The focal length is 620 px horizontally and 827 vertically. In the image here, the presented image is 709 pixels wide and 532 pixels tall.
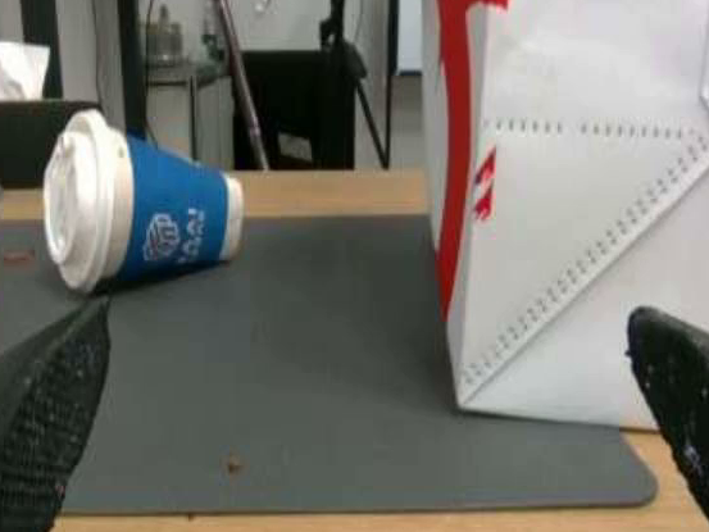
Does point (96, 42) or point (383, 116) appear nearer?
point (96, 42)

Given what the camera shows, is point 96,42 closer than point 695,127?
No

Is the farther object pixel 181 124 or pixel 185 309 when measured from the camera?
pixel 181 124

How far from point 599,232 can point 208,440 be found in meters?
0.173

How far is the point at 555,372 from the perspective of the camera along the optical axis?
268 millimetres

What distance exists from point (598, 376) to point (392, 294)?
0.567ft

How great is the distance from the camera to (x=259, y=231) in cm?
55.9

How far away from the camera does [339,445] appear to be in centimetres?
25.7

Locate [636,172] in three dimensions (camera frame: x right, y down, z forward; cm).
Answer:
(11.1, -2.8, 25.4)

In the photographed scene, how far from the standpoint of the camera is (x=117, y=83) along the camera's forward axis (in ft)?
4.582

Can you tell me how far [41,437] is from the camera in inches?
3.50

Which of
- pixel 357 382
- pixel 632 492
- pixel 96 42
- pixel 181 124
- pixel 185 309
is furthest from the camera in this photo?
pixel 181 124

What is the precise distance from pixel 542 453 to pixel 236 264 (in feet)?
0.934

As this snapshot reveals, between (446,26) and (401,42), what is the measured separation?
2.294 m

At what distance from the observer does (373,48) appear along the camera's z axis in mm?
2526

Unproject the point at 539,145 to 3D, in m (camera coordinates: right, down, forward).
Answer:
(0.073, -0.036, 0.253)

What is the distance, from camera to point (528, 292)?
26.4 cm

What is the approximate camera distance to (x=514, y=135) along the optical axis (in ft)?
0.829

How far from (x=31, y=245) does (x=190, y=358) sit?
0.854ft

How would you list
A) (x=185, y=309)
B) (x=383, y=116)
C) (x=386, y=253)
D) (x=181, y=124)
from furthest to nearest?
(x=383, y=116), (x=181, y=124), (x=386, y=253), (x=185, y=309)

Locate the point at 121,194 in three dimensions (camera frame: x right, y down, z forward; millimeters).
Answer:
(-148, -34, 386)

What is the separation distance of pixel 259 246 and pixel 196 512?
310 millimetres

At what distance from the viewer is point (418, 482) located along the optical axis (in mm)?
233
